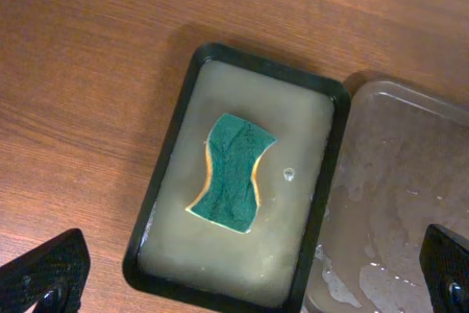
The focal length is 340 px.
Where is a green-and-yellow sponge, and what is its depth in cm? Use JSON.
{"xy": [227, 202], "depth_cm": 36.6}
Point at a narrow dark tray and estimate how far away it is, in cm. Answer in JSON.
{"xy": [148, 283], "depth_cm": 35.3}
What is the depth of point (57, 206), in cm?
36.7
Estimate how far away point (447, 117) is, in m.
0.44
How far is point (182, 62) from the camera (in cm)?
41.4
